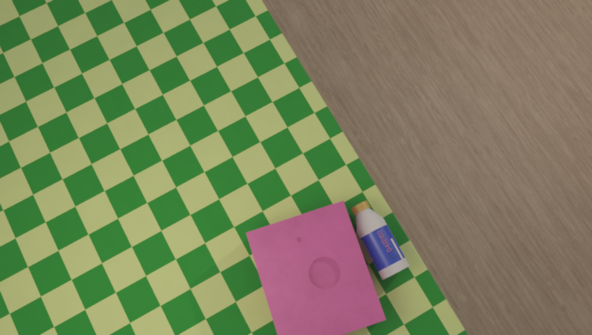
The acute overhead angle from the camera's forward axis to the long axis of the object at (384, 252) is 25°.
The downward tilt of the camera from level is 76°.
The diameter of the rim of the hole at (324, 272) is 50 mm.
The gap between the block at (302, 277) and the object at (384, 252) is 8 mm.
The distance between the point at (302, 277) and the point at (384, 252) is 140 mm.
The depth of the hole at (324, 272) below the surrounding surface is 5 mm.
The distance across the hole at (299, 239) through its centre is 8 mm.
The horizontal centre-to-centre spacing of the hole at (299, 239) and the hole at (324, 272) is 67 mm.
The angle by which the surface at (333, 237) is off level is 0°.
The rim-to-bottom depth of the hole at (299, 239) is 3 mm.
